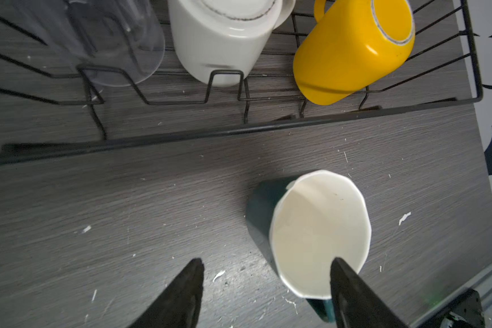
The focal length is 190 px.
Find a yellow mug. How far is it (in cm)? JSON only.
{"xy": [358, 43], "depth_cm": 15.4}
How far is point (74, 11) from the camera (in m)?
0.106
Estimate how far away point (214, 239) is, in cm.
21.4
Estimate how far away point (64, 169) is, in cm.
17.4
